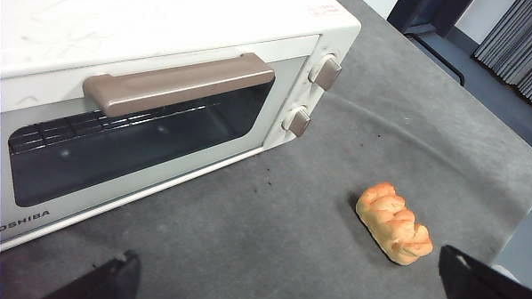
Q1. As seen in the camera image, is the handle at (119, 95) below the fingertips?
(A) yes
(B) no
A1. (B)

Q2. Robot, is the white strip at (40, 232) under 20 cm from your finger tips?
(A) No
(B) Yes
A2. (A)

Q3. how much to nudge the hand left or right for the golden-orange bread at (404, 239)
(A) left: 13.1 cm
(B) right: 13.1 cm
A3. (B)

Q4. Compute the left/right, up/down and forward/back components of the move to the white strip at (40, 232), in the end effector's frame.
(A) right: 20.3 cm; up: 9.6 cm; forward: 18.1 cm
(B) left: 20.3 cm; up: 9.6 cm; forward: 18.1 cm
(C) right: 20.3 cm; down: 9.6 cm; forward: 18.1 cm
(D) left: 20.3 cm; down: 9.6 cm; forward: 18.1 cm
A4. (D)

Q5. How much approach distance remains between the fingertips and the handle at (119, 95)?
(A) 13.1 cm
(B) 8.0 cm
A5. (A)

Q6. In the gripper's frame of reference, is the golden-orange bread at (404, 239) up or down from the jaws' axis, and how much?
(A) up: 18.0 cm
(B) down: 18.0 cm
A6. (B)

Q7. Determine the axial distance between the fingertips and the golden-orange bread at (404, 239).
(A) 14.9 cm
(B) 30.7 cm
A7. (B)

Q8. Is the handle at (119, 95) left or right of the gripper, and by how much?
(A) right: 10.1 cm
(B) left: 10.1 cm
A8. (B)

